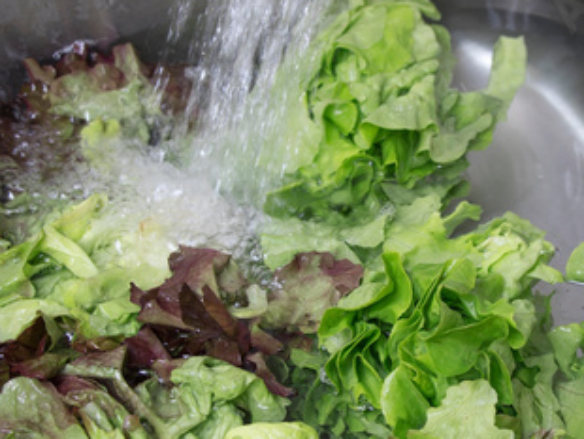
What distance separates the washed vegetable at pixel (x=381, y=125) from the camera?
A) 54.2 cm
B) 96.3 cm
B
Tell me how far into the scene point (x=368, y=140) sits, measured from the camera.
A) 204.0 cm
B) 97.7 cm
B
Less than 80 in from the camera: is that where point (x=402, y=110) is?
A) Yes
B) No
A
